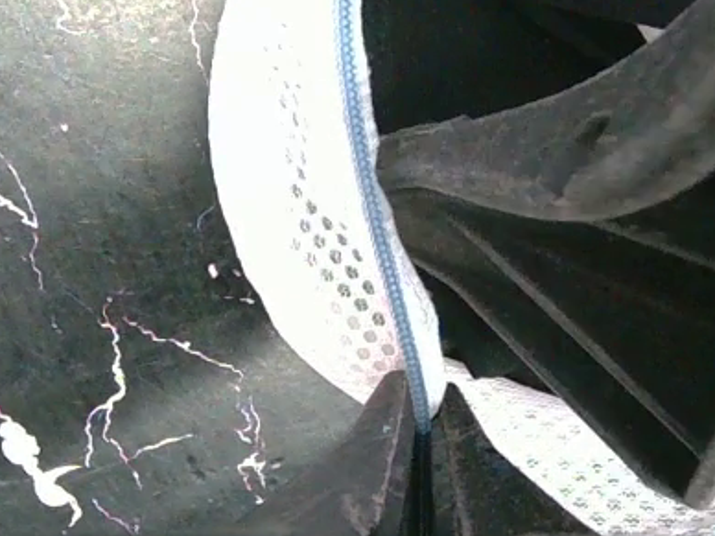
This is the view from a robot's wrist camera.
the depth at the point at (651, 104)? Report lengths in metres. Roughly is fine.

0.07 m

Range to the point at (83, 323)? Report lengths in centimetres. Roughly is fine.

22 cm

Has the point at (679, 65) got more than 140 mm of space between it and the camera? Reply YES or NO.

NO

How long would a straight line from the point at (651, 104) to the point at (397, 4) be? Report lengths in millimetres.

154 mm

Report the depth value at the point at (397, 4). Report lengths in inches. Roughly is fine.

8 in

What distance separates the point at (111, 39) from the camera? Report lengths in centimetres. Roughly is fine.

21 cm

